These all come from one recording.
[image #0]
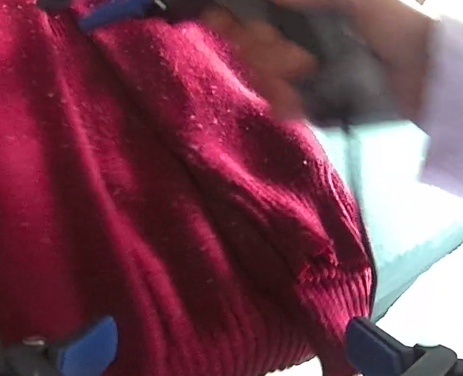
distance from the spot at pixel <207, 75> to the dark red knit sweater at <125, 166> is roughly 9 centimetres
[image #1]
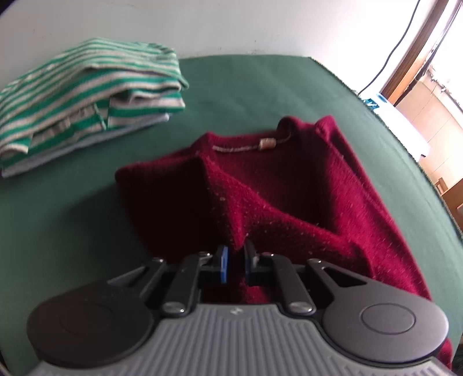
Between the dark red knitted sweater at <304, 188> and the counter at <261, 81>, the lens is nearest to the dark red knitted sweater.
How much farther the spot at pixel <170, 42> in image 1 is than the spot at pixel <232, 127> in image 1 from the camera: 5 centimetres.
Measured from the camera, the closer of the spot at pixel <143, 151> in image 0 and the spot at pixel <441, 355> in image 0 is the spot at pixel <441, 355> in image 0.
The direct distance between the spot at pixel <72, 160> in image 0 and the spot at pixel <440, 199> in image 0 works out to 30 centimetres.
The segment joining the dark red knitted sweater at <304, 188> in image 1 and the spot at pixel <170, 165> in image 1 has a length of 15 centimetres.
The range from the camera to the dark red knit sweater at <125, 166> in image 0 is 23 centimetres.
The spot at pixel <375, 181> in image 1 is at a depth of 29 centimetres.
